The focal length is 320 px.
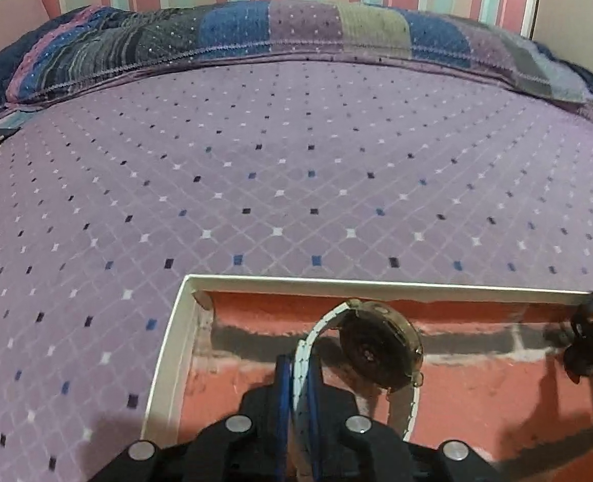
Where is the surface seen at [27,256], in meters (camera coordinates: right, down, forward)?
(-0.261, 0.005, 0.226)

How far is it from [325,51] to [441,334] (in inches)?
25.73

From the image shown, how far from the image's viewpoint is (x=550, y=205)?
0.277 m

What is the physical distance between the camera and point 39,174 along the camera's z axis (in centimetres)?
33.8

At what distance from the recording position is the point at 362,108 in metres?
0.422

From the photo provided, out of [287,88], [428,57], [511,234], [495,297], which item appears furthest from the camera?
[428,57]

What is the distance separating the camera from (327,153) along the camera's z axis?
12.28 inches

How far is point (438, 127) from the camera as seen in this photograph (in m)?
0.387

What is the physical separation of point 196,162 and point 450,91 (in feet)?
1.695

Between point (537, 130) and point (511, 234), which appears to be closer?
point (511, 234)

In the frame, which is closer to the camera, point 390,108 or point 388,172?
point 388,172

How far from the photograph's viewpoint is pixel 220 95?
46.5 centimetres

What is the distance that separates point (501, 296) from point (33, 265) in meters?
0.373

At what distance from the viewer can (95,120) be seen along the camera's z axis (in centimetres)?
45.4

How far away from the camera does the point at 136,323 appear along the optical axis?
7.00 inches

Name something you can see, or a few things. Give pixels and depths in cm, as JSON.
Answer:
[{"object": "white-rimmed tray", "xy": [177, 348], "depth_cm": 14.2}, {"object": "purple bed", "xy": [244, 173], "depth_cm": 28.6}, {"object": "wristwatch", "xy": [377, 351], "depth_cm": 12.6}]

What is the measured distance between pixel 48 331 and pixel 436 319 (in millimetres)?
267

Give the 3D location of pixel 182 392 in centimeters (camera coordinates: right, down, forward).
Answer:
(-5.9, 7.7, 14.2)
